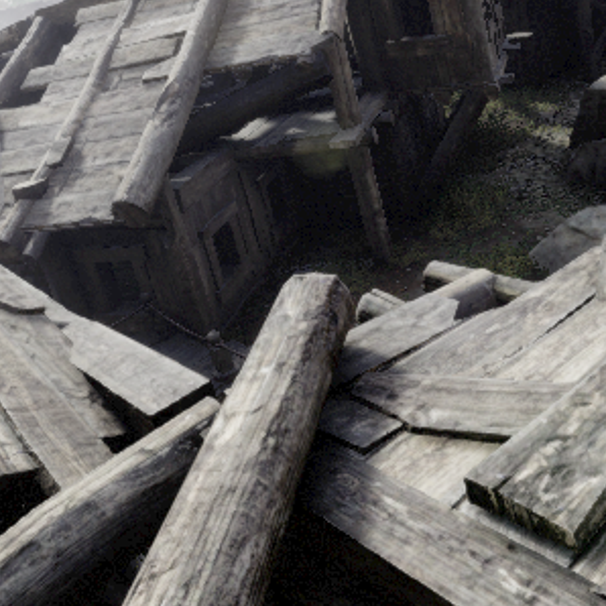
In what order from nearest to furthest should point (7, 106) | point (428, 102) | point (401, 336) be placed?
1. point (401, 336)
2. point (7, 106)
3. point (428, 102)

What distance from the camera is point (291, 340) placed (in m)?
3.33

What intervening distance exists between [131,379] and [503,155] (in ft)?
45.8

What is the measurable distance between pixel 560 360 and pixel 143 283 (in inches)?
338

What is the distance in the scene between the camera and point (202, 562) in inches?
91.4

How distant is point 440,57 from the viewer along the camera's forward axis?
12.2m

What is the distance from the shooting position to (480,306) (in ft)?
15.7

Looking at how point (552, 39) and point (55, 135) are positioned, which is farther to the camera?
point (552, 39)

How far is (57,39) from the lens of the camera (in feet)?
48.1

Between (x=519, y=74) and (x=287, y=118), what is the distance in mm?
12327

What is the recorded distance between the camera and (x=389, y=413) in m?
3.27

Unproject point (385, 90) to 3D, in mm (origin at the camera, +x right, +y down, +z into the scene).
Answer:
(1685, -4339, 12656)

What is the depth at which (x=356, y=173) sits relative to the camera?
11.6 meters

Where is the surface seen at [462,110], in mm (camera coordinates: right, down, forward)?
(3264, -3936, 12576)

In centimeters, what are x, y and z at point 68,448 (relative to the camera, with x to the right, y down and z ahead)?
(-123, 75, 383)

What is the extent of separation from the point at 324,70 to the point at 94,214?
14.1 feet

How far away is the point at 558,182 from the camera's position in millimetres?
13724

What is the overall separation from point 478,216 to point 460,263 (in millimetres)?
1708

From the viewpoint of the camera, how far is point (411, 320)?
14.0 feet

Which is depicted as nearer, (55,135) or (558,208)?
(55,135)

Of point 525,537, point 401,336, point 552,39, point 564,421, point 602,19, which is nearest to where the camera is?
point 525,537

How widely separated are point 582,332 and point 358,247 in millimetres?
9090

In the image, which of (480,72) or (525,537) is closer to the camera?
(525,537)
